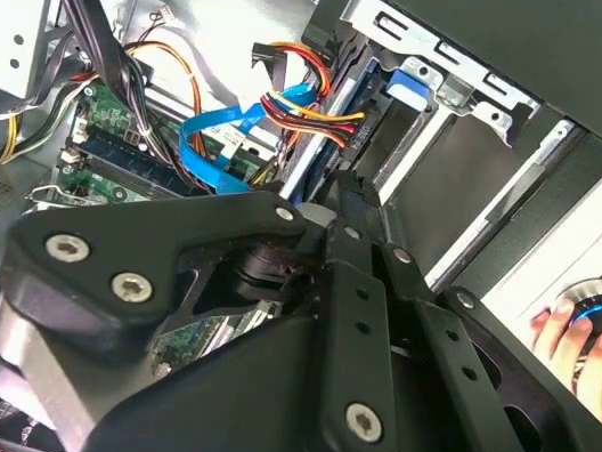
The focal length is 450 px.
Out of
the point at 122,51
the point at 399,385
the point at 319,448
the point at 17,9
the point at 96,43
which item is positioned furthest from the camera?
the point at 122,51

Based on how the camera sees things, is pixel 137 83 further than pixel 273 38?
No

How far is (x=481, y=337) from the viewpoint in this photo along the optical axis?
0.107 m

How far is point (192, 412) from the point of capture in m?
0.061

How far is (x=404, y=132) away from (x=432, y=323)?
11.9 centimetres

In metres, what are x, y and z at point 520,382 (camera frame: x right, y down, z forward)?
(0.049, 0.035, 0.099)

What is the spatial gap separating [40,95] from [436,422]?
0.904ft

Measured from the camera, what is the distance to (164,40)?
1.065 feet

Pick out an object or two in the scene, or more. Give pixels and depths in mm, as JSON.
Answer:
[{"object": "round knob", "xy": [601, 300], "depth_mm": 402}]

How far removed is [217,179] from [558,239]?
340 millimetres

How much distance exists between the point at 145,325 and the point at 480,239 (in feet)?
0.553

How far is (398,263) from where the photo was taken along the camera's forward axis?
0.407 feet

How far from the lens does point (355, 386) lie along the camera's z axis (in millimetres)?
67

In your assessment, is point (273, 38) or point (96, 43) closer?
point (96, 43)

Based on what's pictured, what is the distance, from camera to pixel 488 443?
0.221 ft

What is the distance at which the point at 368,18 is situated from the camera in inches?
6.17

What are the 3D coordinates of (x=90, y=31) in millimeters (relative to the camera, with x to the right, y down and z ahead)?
(-95, -88, 207)

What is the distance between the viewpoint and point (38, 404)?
7.3 centimetres
